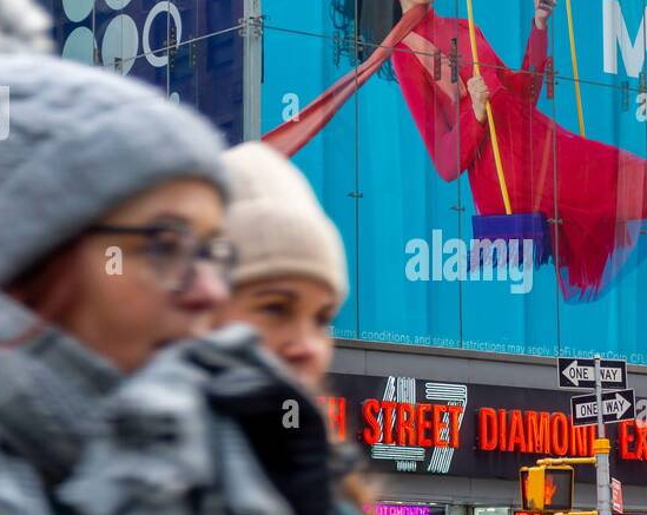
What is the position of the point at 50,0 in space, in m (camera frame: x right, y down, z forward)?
(-3.94, -3.71, 31.59)

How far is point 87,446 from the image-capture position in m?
1.73

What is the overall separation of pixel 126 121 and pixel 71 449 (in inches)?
11.5

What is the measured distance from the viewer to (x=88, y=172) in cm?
183

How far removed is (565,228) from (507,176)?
53.3 inches

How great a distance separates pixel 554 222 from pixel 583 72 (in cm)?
238

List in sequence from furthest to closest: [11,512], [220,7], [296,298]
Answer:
[220,7], [296,298], [11,512]

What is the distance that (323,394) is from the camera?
205 cm

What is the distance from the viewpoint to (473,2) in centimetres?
3085

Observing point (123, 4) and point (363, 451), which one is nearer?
point (363, 451)

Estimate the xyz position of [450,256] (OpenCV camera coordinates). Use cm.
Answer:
(179, -2, 3024)

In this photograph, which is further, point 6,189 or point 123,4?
point 123,4

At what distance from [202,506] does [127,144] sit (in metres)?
0.33

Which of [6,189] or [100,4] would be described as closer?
[6,189]

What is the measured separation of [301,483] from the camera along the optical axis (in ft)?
5.88

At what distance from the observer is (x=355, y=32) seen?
29.7 m

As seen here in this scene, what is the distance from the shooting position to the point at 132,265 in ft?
6.01

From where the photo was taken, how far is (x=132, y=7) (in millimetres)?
30594

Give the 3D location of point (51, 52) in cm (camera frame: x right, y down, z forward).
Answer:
(-25, -19, 200)

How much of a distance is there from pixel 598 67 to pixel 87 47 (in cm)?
752

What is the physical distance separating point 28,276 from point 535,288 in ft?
96.5

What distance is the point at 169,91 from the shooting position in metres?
29.1

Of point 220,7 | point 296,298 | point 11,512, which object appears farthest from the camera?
point 220,7
